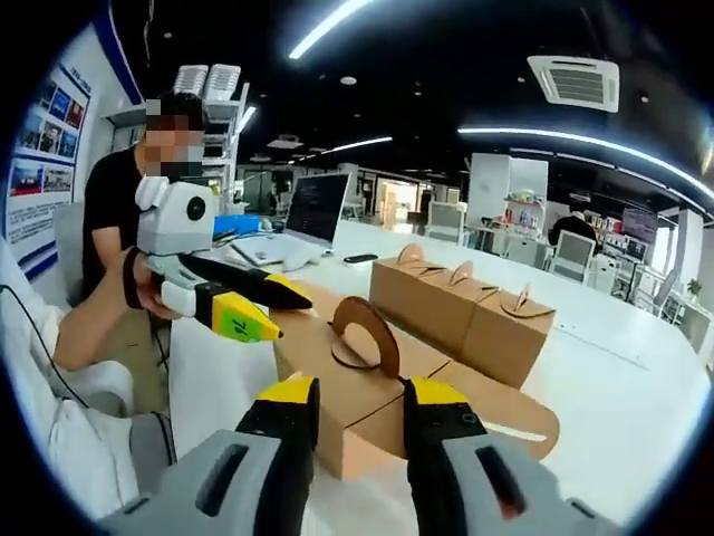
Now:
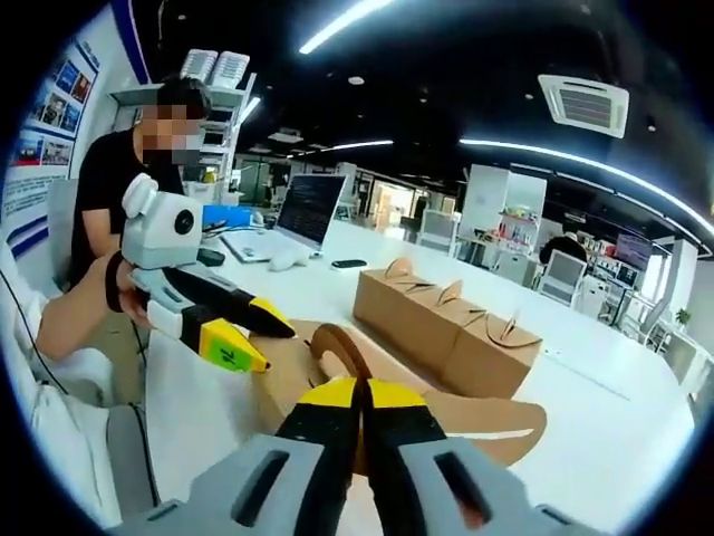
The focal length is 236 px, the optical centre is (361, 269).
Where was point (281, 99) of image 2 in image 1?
[276, 107]
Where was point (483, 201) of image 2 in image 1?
[487, 189]
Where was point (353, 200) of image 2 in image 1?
[358, 200]
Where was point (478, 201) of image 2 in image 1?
[482, 189]
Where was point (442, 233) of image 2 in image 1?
[449, 224]
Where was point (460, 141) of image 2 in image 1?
[458, 131]
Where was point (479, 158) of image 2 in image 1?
[478, 146]
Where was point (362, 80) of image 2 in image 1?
[354, 80]
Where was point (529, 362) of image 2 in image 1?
[544, 330]
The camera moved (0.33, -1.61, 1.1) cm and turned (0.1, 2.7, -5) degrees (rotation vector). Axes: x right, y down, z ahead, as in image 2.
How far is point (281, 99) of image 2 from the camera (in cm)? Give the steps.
In image 1: (276, 107)
Lens distortion: too large to triangulate
Estimated depth ≈ 314.1 cm
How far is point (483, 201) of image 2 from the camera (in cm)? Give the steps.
In image 1: (487, 189)
Lens distortion: too large to triangulate
Estimated depth ≈ 448.2 cm
